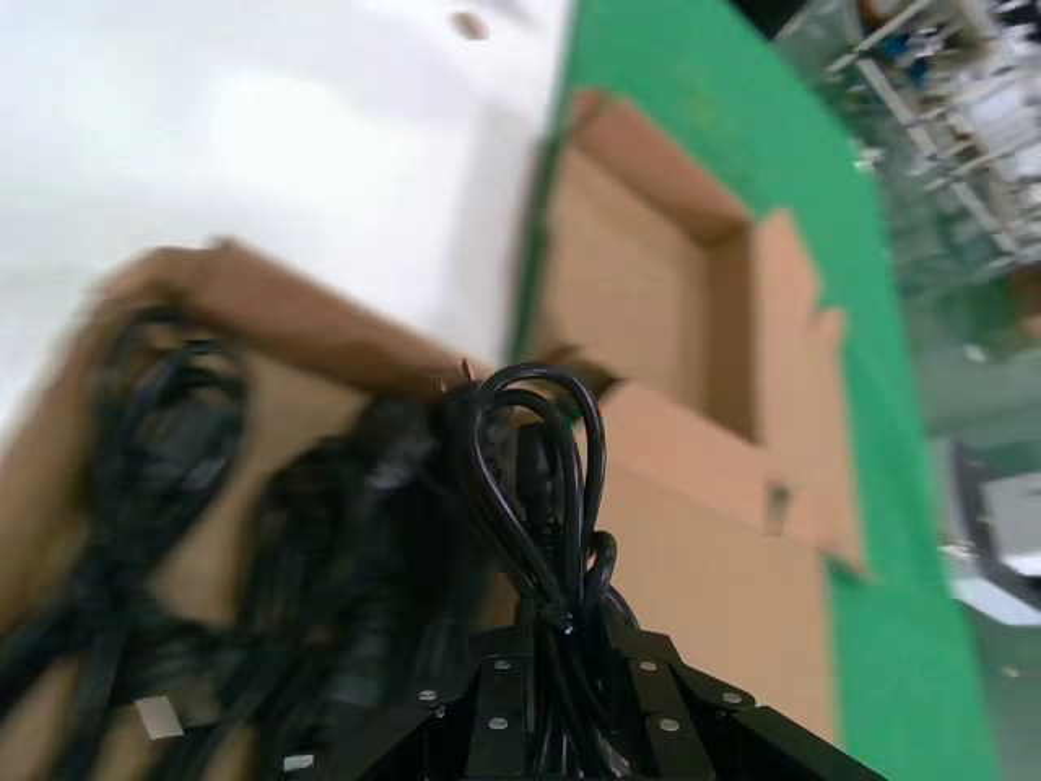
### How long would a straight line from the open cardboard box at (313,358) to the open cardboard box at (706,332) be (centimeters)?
About 36 cm

